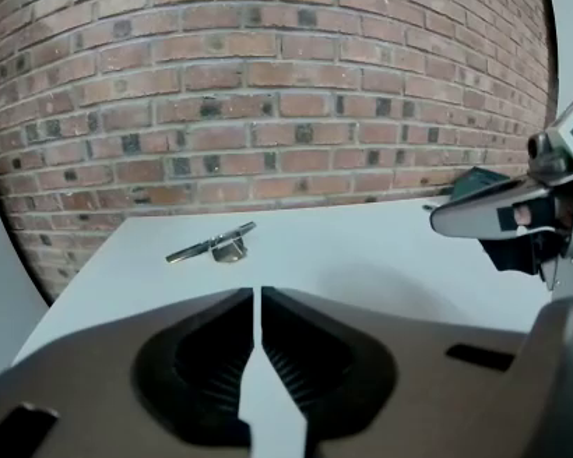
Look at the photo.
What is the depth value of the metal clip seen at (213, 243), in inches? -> 12.7 in or so.
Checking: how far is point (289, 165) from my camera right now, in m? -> I'd estimate 0.442 m.
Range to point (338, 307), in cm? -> I'd say 9.0 cm.
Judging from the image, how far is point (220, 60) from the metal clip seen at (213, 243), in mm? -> Around 334 mm.
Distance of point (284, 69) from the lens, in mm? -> I'd estimate 333 mm.
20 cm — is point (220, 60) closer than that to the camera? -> nope
